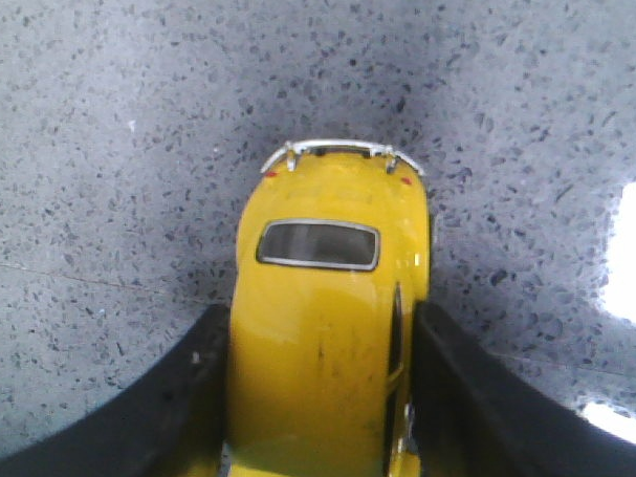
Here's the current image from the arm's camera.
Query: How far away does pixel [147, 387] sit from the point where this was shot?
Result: 79 mm
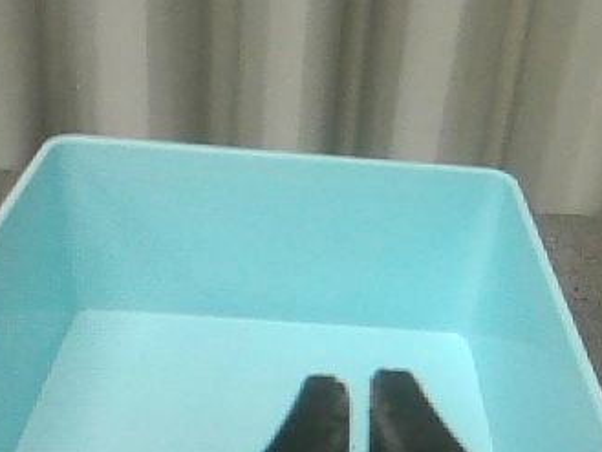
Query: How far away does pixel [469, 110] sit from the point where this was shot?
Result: 645 mm
